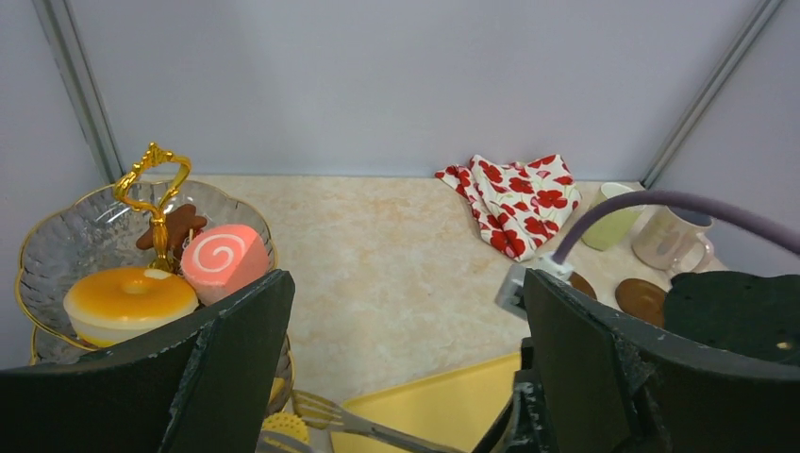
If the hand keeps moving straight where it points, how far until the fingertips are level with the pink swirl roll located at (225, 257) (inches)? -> 3.4in in the pointing direction.
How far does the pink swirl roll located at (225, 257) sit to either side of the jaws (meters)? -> 0.127m to the left, more or less.
